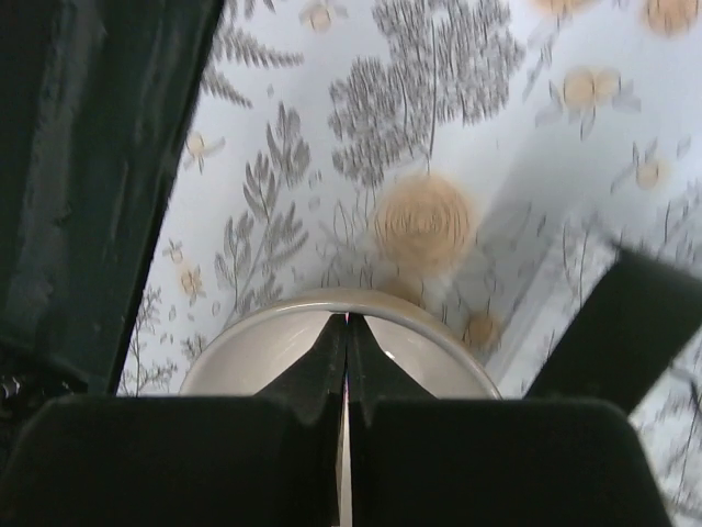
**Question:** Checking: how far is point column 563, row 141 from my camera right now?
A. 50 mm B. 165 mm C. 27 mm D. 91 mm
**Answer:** B

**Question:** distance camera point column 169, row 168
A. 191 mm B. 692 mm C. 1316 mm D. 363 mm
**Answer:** A

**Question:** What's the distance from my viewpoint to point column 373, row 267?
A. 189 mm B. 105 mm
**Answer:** A

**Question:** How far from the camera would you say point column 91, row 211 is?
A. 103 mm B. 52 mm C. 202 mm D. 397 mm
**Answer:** C

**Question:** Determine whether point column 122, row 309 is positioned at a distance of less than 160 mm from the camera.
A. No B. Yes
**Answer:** A

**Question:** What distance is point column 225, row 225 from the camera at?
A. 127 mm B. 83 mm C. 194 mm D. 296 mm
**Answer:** C

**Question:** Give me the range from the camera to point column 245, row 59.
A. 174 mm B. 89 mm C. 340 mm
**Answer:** A

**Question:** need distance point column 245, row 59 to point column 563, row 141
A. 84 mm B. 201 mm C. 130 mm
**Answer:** C

